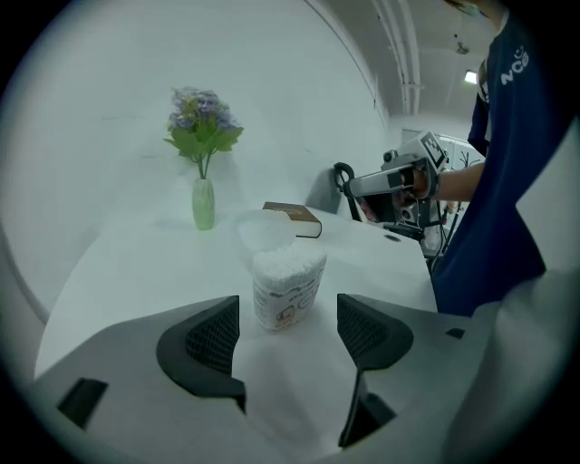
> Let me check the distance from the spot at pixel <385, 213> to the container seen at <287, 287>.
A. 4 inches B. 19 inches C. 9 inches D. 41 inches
C
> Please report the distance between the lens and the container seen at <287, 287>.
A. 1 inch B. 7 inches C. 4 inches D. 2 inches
C
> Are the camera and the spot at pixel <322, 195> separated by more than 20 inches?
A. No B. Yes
B
